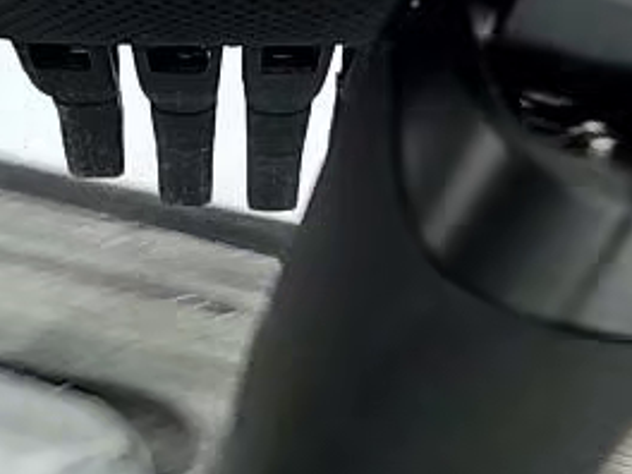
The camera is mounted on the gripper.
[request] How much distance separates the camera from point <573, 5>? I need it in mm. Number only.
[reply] 61
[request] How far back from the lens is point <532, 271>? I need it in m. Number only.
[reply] 0.067
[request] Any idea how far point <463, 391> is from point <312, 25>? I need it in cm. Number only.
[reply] 4.3
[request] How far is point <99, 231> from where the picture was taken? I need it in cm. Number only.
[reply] 59.6
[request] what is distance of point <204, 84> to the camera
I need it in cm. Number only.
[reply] 12.4
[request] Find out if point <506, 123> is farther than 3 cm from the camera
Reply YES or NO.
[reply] YES.
